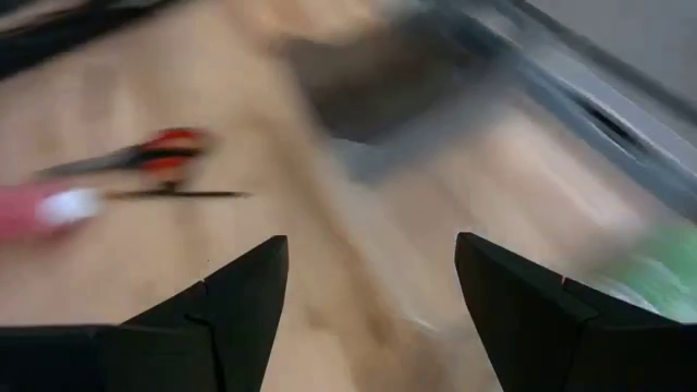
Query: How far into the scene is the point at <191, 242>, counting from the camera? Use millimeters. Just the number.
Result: 318
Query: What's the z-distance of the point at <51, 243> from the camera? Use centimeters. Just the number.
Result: 33.8
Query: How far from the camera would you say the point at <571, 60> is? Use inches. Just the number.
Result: 13.9
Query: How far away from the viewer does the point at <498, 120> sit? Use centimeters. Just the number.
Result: 33.3
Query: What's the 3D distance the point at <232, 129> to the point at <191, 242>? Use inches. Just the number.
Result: 5.1
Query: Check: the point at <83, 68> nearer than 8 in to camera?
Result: no
